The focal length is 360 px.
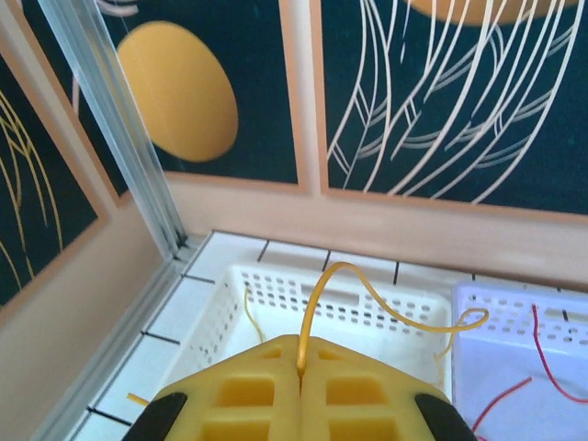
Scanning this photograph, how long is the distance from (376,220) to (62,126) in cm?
40.5

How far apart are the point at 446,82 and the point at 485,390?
315mm

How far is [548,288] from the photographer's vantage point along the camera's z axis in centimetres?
45.8

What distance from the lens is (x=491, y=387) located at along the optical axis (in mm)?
373

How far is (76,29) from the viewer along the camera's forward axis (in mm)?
406

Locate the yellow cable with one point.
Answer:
[342, 265]

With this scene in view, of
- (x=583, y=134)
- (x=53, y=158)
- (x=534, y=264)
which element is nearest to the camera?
(x=583, y=134)

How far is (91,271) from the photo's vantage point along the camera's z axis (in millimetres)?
485

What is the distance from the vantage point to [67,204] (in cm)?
44.5

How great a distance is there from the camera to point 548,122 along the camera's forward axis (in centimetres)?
34.6

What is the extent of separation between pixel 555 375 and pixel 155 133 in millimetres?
562

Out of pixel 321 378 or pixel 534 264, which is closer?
pixel 321 378

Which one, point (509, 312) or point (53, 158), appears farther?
point (53, 158)

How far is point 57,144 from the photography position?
0.42 metres

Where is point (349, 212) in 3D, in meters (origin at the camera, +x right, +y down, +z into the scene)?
(0.078, -0.013, 0.494)

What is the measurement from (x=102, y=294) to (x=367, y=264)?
0.37m

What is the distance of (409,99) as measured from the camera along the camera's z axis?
0.37 metres

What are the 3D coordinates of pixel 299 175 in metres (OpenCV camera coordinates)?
(0.010, -0.062, 0.479)
